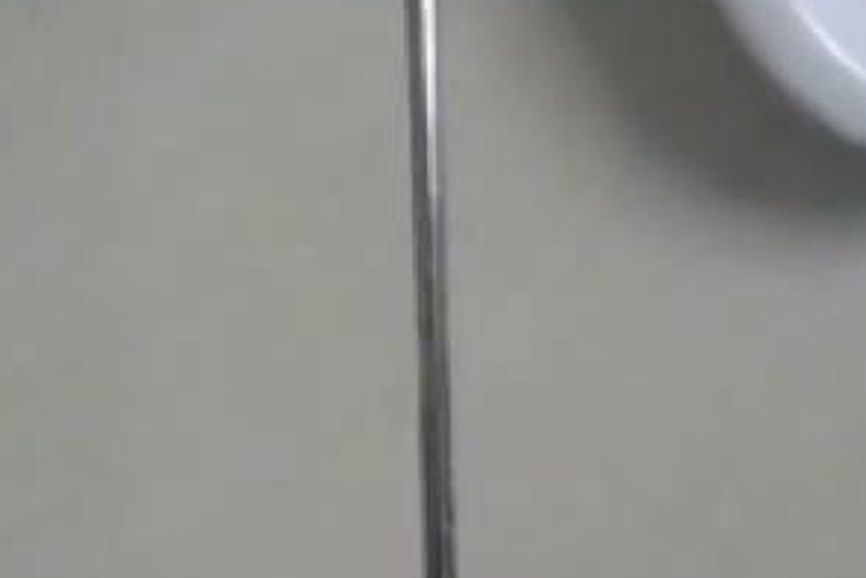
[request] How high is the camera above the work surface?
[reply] ~15.6 centimeters.
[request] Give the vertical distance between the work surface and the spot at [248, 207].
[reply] ~0.0 centimeters.
